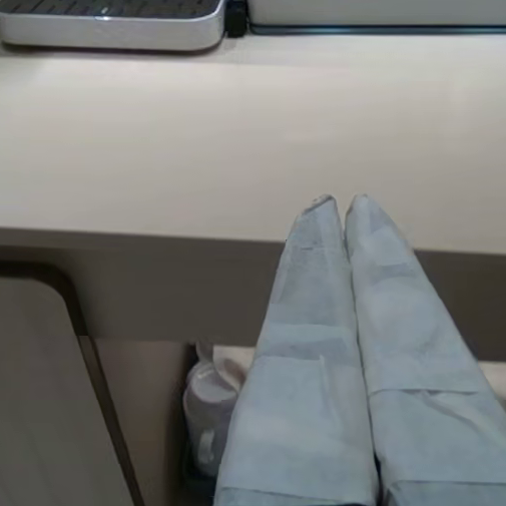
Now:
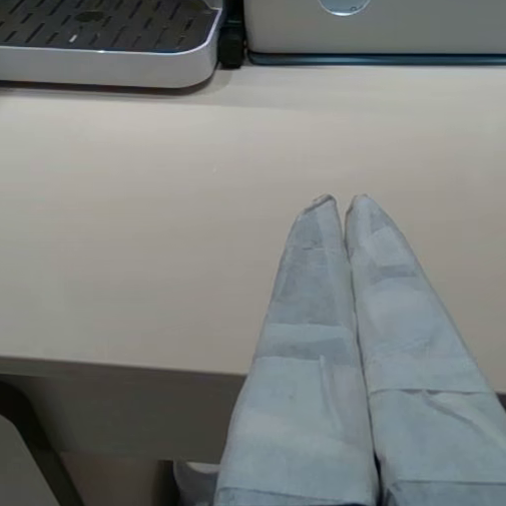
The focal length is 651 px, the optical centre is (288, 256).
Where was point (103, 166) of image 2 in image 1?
[131, 107]
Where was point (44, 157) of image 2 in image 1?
[82, 101]
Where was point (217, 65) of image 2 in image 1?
[224, 34]
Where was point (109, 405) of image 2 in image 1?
[140, 278]
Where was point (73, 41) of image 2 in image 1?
[104, 13]
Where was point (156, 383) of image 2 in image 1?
[179, 252]
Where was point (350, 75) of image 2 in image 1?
[335, 42]
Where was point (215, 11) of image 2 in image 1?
out of view
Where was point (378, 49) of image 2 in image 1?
[359, 21]
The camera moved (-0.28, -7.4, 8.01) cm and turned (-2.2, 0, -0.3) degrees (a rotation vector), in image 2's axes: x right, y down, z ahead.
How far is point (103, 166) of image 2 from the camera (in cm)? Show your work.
Same point in image 1: (131, 107)
Lens distortion: small
Without the rotation = (131, 107) rotated by (2.2, 0, 0.3) degrees = (130, 80)
Shift in y = 80 - 166 = -86 px
Pixels from centre = 80 - 256 = -176 px
Depth = (focal length × move down - pixels from centre × move ahead) / shift = (651 × (-7.4) - (-176) × 8.01) / (-86) = (-4817.4 - (-1409.76)) / (-86) = -3407.64 / (-86) = 39.6 cm
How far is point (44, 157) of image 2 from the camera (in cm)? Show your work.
Same point in image 1: (82, 101)
Lens distortion: small
Without the rotation = (82, 101) rotated by (2.2, 0, 0.3) degrees = (81, 73)
Shift in y = 73 - 157 = -84 px
Pixels from centre = 73 - 256 = -183 px
Depth = (focal length × move down - pixels from centre × move ahead) / shift = (651 × (-7.4) - (-183) × 8.01) / (-84) = (-4817.4 - (-1465.83)) / (-84) = -3351.57 / (-84) = 39.9 cm
